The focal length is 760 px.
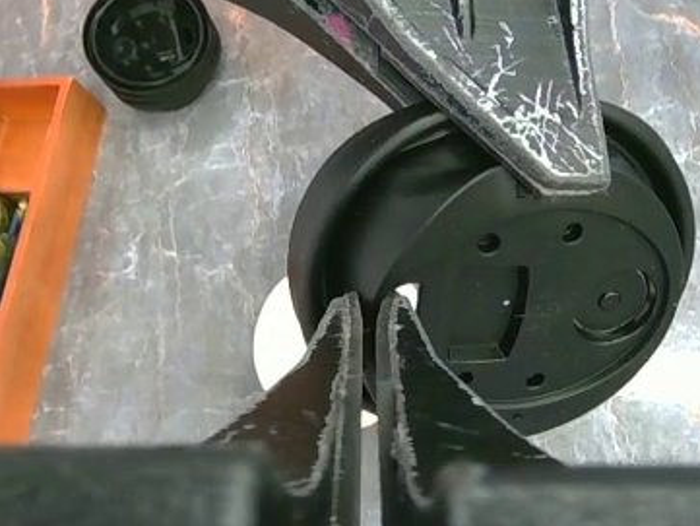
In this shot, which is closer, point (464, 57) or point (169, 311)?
point (464, 57)

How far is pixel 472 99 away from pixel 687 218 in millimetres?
58

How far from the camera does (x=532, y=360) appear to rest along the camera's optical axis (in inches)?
6.31

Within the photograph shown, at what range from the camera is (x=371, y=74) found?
15.6 cm

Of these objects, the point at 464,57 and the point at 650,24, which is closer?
the point at 464,57

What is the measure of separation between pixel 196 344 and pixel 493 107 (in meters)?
0.39

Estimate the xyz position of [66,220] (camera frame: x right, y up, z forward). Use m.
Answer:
(-0.199, 0.031, 0.541)

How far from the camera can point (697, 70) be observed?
471mm

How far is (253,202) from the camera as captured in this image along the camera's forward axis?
0.52 metres

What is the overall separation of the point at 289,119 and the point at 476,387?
0.41m

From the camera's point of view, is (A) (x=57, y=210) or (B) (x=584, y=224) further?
(A) (x=57, y=210)

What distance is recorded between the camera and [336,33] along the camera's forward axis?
0.513 ft

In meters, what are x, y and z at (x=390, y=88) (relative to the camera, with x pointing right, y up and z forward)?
(0.008, 0.036, 0.154)

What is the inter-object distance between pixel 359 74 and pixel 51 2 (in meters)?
0.57

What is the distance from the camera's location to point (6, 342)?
48.7cm

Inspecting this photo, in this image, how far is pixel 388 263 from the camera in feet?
0.46

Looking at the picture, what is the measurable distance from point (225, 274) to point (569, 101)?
0.39m

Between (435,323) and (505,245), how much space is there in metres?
0.02

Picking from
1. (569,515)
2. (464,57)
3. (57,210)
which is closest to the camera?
(569,515)

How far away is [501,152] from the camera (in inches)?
5.39

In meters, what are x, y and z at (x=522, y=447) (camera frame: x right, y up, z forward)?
(0.018, -0.019, 0.080)

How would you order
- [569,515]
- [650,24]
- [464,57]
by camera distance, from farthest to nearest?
1. [650,24]
2. [464,57]
3. [569,515]

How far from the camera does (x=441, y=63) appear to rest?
138mm
